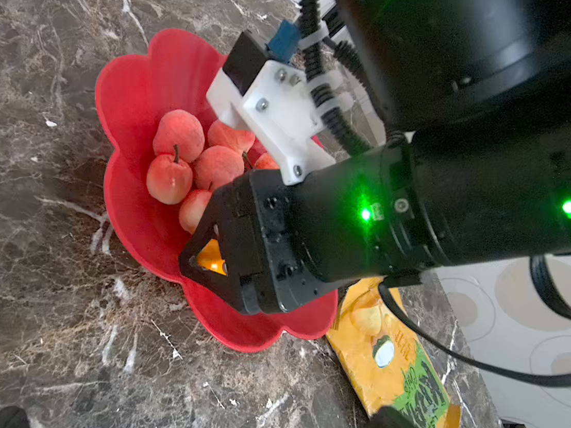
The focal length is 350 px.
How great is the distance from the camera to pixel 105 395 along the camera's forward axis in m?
0.186

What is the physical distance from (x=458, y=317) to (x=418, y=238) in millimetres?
607

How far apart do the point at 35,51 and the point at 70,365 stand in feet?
0.708

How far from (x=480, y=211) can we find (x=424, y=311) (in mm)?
441

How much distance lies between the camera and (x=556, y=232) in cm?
13.4

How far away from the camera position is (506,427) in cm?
65.6

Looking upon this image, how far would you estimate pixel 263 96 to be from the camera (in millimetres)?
199

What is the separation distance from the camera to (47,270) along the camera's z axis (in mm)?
183

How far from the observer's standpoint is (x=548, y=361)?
634 mm

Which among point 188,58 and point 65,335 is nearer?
point 65,335

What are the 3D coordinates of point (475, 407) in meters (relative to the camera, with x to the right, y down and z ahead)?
(0.251, 0.254, 0.554)

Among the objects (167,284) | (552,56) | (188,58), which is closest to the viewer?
(552,56)

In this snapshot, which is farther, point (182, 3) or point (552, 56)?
point (182, 3)

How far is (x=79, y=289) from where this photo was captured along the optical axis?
0.194 m

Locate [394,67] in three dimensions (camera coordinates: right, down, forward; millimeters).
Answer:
(32, -44, 126)

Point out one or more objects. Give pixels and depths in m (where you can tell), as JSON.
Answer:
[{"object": "small orange fruit", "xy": [211, 262]}, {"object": "yellow-green snack bag", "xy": [399, 365], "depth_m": 0.403}, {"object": "red scalloped fruit bowl", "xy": [151, 76], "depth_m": 0.255}]

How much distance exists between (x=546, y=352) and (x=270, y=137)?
633mm

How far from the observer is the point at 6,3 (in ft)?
0.730
